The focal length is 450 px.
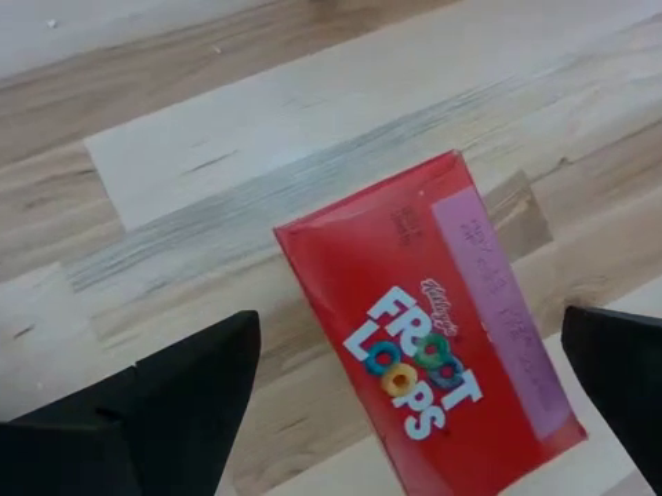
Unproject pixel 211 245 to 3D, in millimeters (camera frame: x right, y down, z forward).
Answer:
(-51, -1, 198)

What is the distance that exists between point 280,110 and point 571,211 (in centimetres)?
15.5

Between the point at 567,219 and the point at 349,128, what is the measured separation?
12.2 cm

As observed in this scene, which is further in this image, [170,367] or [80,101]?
[80,101]

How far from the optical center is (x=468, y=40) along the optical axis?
0.711 feet

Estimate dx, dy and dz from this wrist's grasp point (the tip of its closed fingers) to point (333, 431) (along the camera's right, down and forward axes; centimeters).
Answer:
(-1.8, 6.4, 9.7)

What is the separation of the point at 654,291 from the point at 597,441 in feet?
0.29

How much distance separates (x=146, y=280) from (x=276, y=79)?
0.10 metres

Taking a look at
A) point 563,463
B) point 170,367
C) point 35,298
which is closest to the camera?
point 170,367

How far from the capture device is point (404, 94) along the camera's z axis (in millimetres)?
212

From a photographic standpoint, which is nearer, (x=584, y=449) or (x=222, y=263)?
(x=222, y=263)

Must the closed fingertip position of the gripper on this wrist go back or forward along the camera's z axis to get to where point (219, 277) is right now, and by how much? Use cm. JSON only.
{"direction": "forward", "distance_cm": 9.1}

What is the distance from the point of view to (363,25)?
0.687 feet

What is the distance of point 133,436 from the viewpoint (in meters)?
0.06

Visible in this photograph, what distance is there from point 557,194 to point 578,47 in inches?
3.14

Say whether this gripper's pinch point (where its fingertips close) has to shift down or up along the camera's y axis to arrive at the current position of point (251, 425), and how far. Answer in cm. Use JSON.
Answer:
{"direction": "down", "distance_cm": 5.8}

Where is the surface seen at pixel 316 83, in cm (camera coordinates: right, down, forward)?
(-0.6, -7.5, 20.6)

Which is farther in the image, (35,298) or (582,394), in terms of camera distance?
(582,394)

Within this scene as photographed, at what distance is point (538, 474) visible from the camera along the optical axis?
21.9 cm

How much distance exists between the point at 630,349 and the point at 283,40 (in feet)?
0.61

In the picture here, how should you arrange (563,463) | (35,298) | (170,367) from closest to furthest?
1. (170,367)
2. (35,298)
3. (563,463)

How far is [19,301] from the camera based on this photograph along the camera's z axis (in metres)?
0.19

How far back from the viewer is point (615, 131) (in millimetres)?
228

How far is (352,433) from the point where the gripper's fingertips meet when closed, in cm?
11.8

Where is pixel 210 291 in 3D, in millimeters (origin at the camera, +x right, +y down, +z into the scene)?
(-52, 19, 198)

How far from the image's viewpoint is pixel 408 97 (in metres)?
0.21

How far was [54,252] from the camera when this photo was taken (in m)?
0.19
